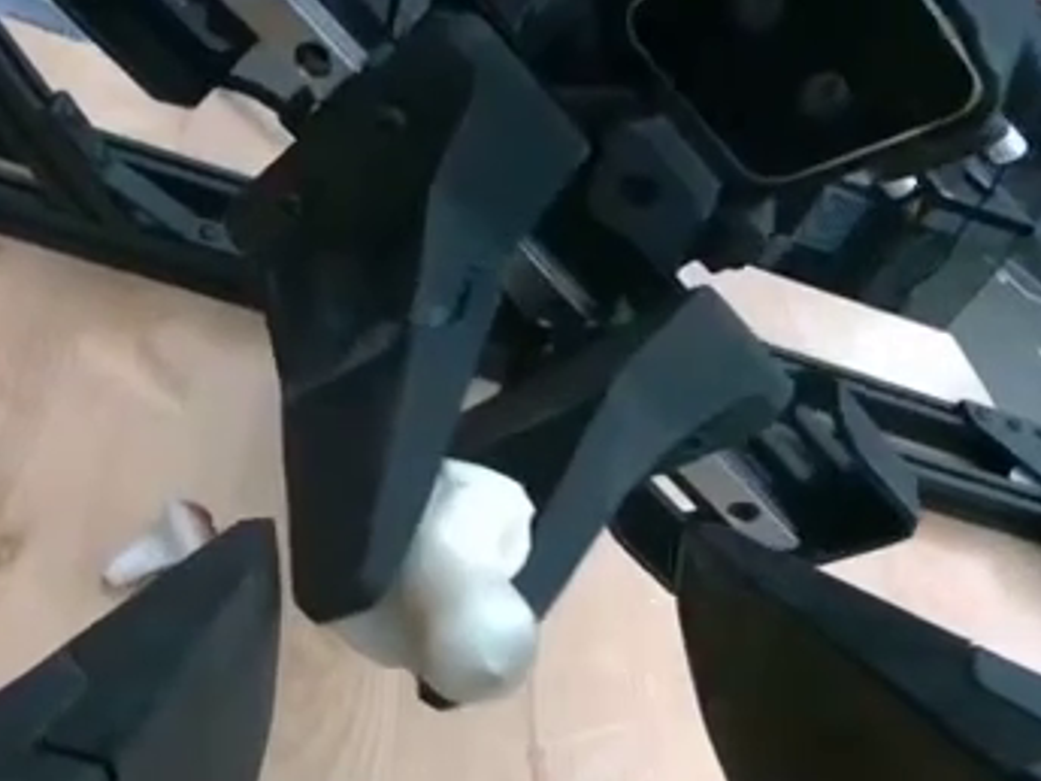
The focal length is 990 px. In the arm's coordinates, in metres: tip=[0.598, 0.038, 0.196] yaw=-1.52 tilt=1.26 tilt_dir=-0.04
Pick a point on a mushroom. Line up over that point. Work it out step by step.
Mushroom: at (443, 573)
Going straight down, the gripper lands at: (455, 618)
Gap right in the picture ~ -0.002 m
Gap up in the picture ~ 0.005 m
Picture right, in the arm's axes = (cos(yaw), sin(yaw)) = (cos(-1.52), sin(-1.52)) = (0.051, -0.999)
Picture up, in the arm's axes = (-sin(yaw), cos(yaw)) = (0.999, 0.051)
Move = gap right * picture right + gap up * picture up = -0.002 * (0.051, -0.999) + 0.005 * (0.999, 0.051) = (0.005, 0.002) m
Goal = tip + move = (0.598, 0.038) + (0.005, 0.002) = (0.603, 0.040) m
Distance to move = sqrt(0.005**2 + 0.002**2) = 0.005 m
Already lined up (within 0.02 m)? 0.005 < 0.02, so yes
